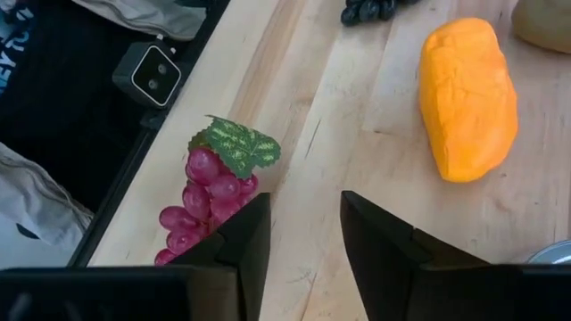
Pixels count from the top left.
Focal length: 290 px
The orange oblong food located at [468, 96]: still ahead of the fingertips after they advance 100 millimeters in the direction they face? No
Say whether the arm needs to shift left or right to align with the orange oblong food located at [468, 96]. Right
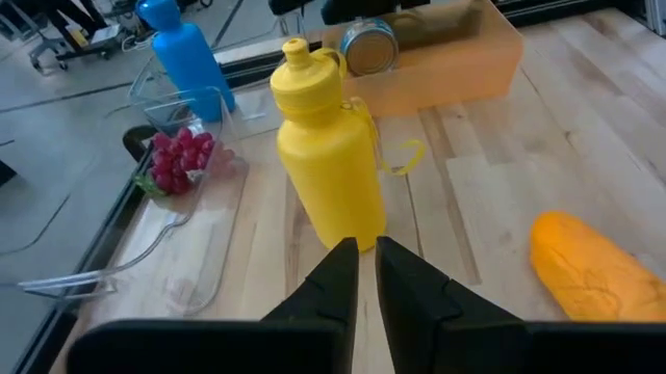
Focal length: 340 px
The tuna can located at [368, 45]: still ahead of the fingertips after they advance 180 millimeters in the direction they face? Yes
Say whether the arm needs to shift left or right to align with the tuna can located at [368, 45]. Right
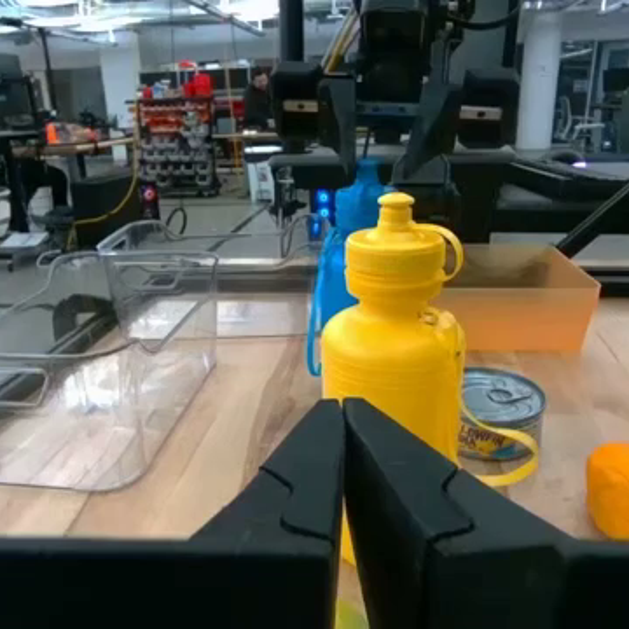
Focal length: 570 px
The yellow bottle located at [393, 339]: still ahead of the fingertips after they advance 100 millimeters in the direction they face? Yes
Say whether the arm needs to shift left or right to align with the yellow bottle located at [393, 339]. Right
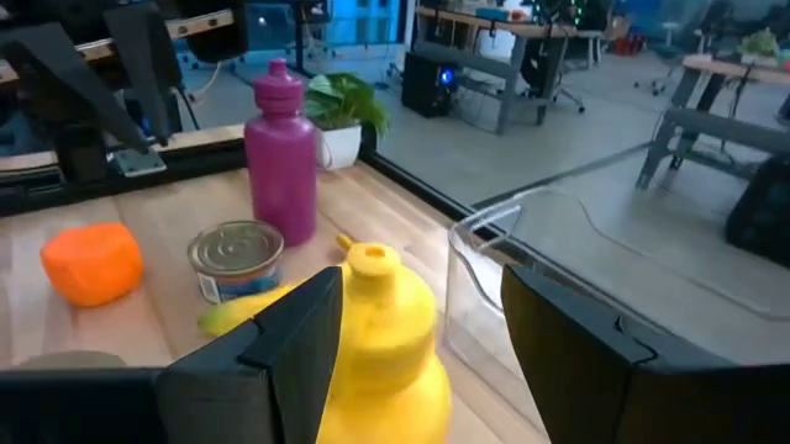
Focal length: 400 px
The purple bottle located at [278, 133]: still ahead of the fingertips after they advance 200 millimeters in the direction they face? Yes
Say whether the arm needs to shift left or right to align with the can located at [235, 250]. Left
